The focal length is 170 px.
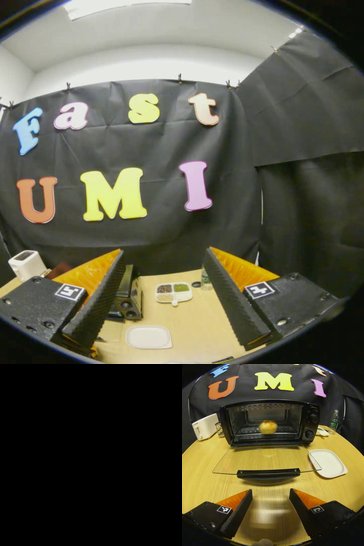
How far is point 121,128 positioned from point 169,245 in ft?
2.65

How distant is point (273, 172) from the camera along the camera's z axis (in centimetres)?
85.5

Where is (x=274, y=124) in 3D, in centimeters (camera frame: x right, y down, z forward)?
(57.5, -39.2, 80.9)

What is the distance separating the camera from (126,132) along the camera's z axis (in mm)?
871

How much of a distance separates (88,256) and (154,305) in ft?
1.54

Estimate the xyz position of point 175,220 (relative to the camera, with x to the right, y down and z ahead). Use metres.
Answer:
(-0.033, 0.231, 0.843)

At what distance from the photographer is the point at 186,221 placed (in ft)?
2.82

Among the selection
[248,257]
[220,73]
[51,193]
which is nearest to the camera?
[51,193]

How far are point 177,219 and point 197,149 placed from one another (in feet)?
1.59

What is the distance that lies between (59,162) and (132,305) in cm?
88.1

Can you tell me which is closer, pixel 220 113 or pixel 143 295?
pixel 143 295

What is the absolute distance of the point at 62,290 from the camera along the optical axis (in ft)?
0.16

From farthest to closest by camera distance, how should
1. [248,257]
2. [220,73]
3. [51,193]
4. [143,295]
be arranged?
[220,73]
[248,257]
[51,193]
[143,295]

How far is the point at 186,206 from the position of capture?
34.27 inches

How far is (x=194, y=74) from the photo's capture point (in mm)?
1126

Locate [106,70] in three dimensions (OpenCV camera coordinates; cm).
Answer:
(-58.2, -107.1, 91.7)

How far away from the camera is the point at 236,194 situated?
97.1cm

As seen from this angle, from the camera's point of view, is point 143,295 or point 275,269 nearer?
point 143,295

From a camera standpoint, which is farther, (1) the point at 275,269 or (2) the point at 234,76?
(2) the point at 234,76

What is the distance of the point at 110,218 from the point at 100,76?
1207 millimetres

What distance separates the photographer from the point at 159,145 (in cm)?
92.6

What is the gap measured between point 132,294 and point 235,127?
1210mm

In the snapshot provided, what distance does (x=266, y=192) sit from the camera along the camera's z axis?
922mm
